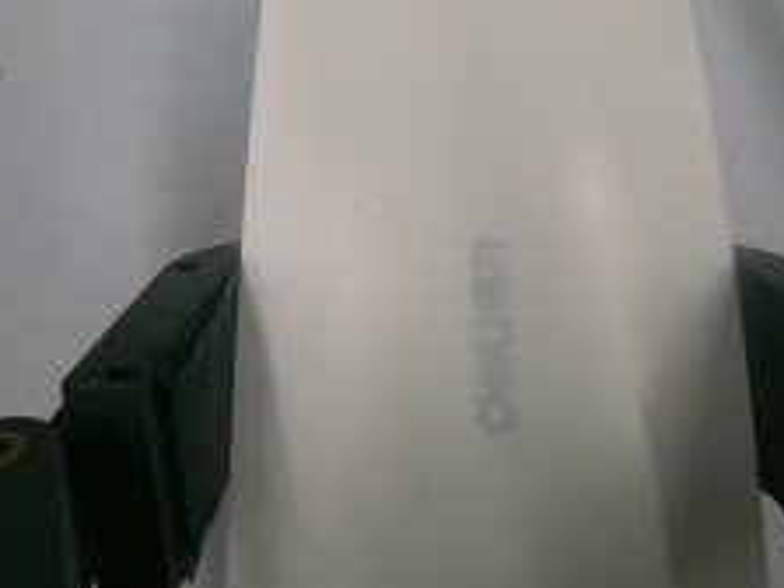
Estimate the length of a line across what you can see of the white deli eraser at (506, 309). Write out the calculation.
Actual size ≈ 5.8 cm
Endpoints: (243, 309), (736, 309)
Apparent size = 736 - 243 = 493 px
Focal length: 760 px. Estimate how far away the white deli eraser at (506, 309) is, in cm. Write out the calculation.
Depth = focal length × actual size / apparent size = 760 × 5.8 / 493 = 8.9 cm
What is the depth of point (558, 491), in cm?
8.5
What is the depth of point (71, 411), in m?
0.07
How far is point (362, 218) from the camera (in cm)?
9.1
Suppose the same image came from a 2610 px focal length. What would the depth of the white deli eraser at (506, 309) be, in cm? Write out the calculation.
Depth = focal length × actual size / apparent size = 2610 × 5.8 / 493 = 30.7 cm
